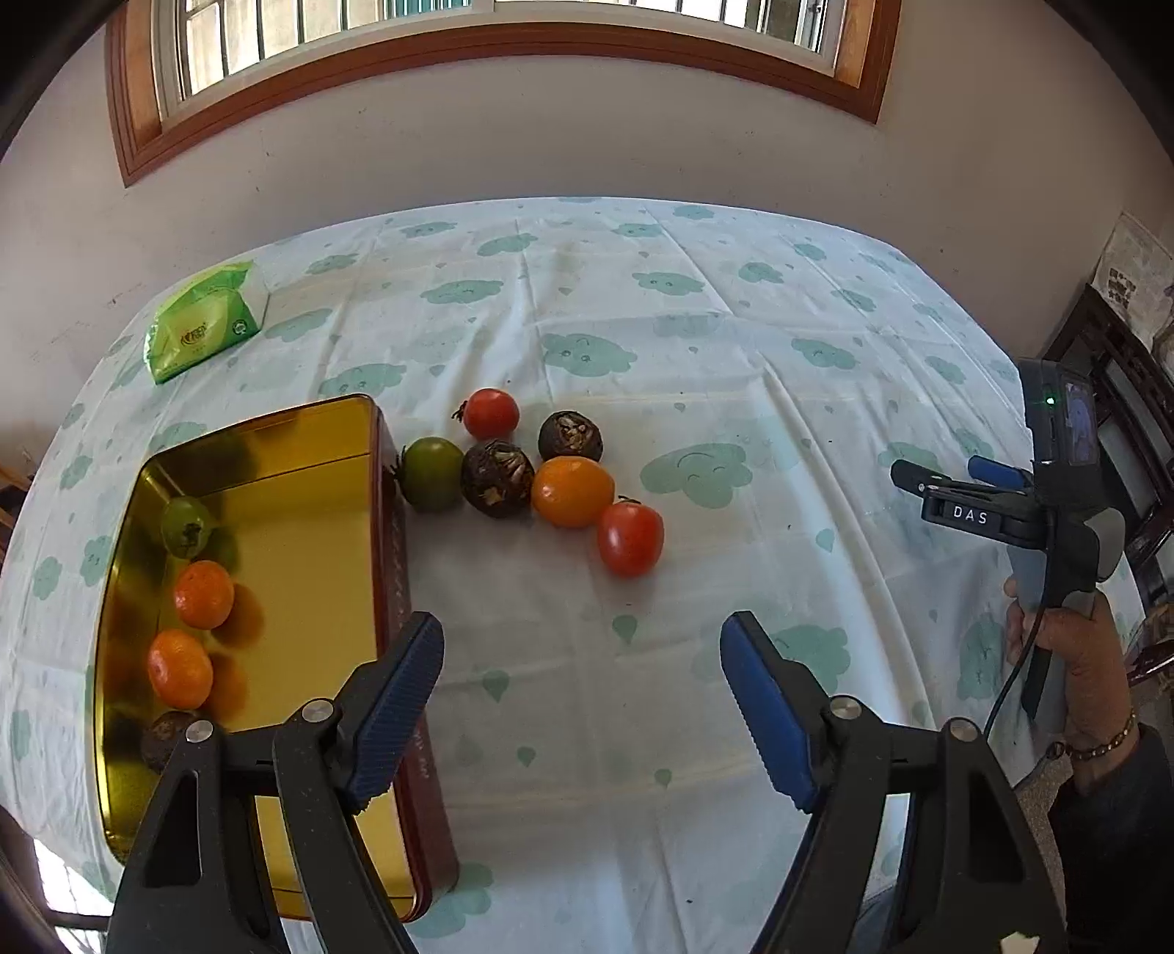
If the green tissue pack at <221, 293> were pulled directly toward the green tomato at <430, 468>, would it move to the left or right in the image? right
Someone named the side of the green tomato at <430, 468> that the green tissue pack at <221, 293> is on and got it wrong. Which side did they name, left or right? right
